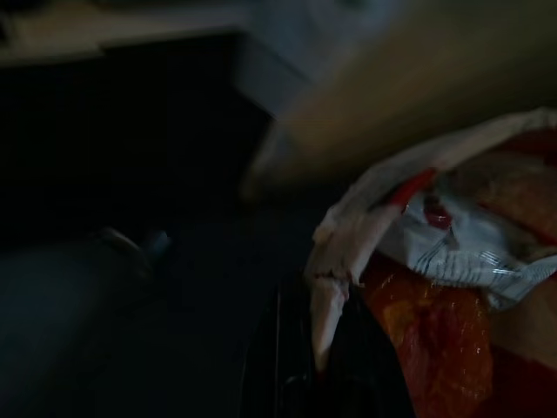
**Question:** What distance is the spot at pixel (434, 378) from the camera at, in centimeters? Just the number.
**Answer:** 12.2

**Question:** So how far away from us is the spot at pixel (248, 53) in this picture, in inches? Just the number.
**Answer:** 29.8

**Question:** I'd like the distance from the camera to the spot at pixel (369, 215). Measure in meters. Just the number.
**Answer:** 0.086

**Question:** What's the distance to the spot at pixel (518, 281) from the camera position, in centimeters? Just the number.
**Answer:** 12.2

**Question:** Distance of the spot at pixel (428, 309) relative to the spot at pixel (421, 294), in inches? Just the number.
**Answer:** 0.2

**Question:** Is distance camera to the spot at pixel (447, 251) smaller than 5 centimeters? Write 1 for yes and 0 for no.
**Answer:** 0

